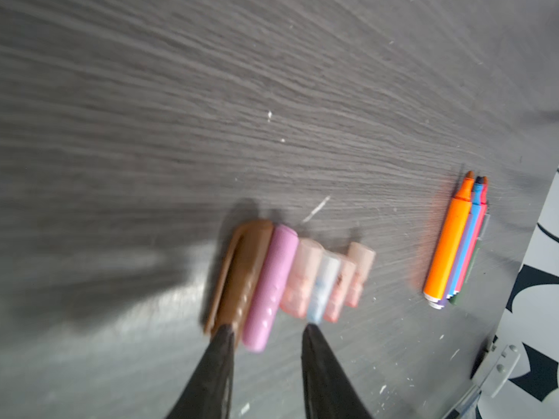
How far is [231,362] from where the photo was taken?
0.090 metres

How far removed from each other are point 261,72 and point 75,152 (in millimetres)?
70

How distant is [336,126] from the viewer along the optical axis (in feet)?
0.439

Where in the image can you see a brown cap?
[238, 278]

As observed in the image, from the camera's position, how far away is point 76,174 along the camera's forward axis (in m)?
0.074

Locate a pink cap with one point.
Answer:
(267,290)

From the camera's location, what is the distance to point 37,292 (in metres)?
0.077

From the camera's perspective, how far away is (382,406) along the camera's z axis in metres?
0.300

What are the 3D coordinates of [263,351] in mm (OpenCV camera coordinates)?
(-9, 75, 151)

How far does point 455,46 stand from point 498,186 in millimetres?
230

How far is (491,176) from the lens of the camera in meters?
0.310

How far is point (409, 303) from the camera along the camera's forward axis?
265 millimetres

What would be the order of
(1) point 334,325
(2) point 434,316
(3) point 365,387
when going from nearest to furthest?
(1) point 334,325 < (3) point 365,387 < (2) point 434,316

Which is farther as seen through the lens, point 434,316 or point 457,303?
point 457,303

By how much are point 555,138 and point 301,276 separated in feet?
1.932

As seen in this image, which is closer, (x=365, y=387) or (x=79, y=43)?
(x=79, y=43)

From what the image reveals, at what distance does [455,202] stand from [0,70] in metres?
0.304

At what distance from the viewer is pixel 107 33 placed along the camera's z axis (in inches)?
2.67

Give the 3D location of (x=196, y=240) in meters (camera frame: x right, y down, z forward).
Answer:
(-0.034, 0.012, 0.104)
